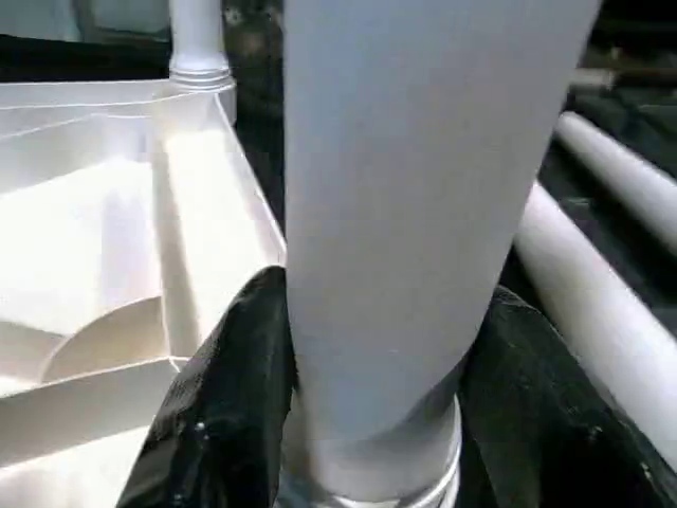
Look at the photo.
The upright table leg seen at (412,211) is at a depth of 5.4 centimetres.
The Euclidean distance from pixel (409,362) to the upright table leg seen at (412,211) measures 2.8 centimetres.
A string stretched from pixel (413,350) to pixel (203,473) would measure 3.5 centimetres.
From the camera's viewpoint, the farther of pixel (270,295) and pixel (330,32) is pixel (270,295).
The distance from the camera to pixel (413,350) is 6.8 centimetres.
